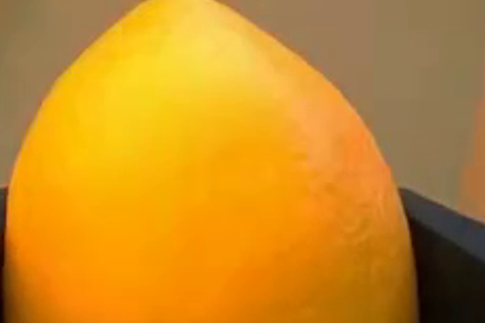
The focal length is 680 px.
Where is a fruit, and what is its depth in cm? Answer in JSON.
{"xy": [211, 307], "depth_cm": 7.4}
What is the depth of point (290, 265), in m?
0.08
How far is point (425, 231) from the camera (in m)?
0.09
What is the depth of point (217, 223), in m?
0.08
